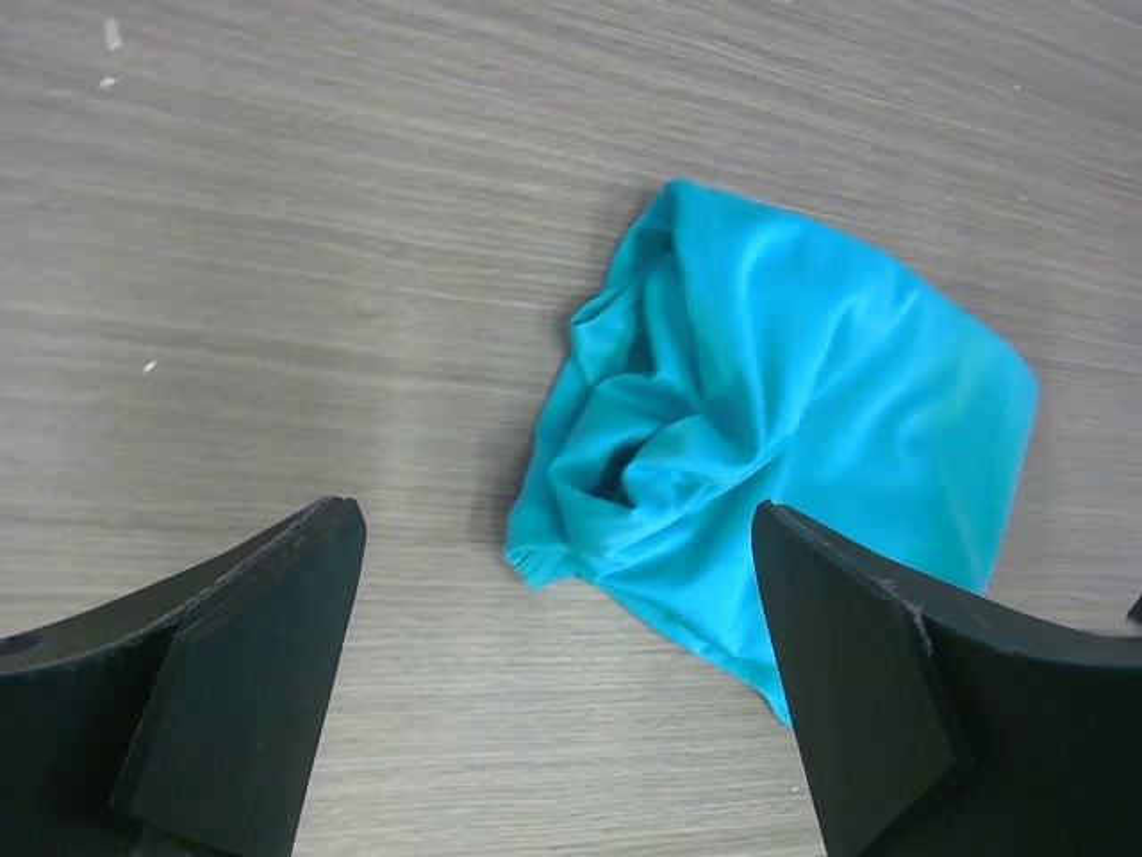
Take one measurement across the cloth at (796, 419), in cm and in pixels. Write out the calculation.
Real span ≈ 18.2 cm
Edge pixels: (677, 642), (885, 254)
Span in pixels = √((885 − 677)² + (642 − 254)²) = 440 px
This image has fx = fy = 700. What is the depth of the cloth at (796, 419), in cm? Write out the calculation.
Distance = focal length × real span / span in pixels = 700 × 18.2 / 440 = 29.0 cm
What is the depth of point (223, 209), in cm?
25.5
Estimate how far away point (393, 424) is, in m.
0.271
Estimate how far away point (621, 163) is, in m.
0.308
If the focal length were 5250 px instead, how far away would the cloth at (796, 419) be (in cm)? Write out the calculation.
Distance = focal length × real span / span in pixels = 5250 × 18.2 / 440 = 217.2 cm
